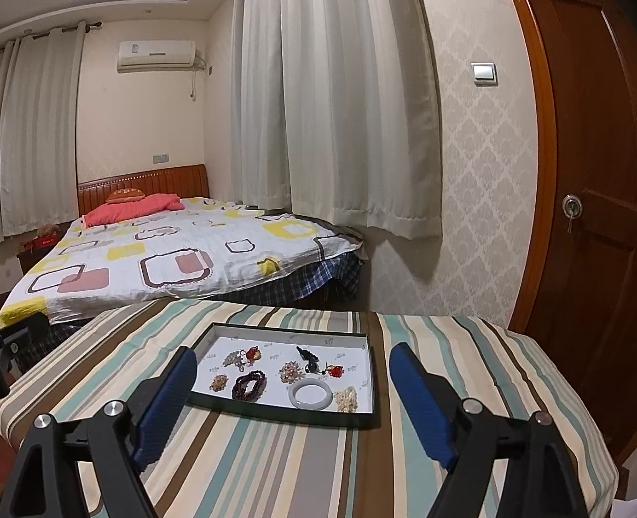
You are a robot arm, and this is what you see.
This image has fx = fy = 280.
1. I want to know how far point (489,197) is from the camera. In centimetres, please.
79.8 cm.
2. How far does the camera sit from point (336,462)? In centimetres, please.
29.9 cm.
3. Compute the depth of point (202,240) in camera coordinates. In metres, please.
1.143 m.
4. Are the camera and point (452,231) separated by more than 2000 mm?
No.
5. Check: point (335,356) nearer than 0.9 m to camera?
Yes.
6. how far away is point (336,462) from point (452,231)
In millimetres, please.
863 mm.
